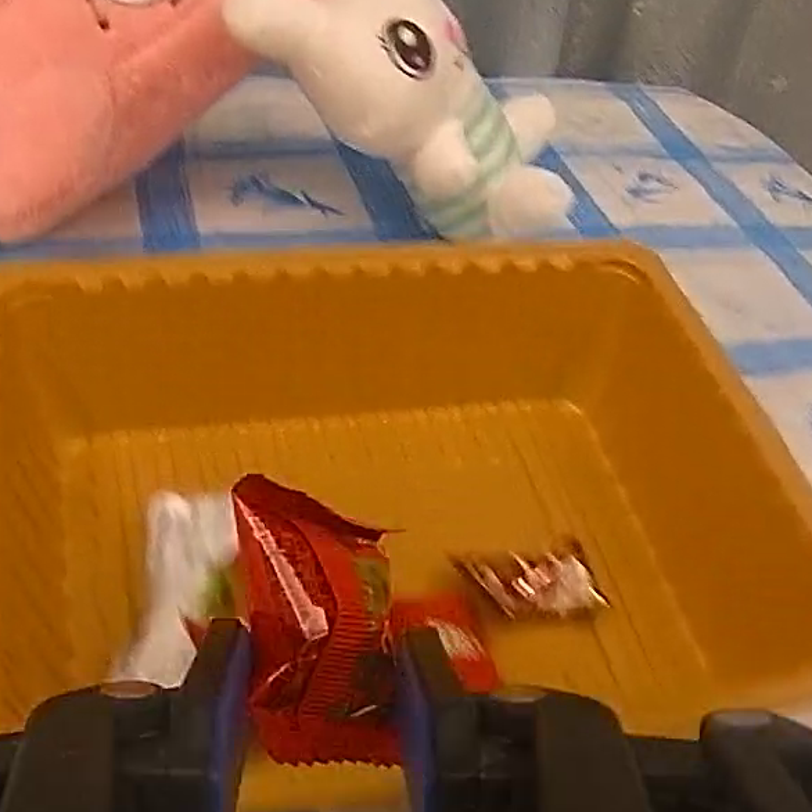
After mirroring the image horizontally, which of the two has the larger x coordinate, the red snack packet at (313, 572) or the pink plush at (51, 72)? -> the pink plush
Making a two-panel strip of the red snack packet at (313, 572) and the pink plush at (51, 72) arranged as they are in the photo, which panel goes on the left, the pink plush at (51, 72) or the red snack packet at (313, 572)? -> the pink plush
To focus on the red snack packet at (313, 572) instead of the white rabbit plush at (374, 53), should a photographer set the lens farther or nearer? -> nearer
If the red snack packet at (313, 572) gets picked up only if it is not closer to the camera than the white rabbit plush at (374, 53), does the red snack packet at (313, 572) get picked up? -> no
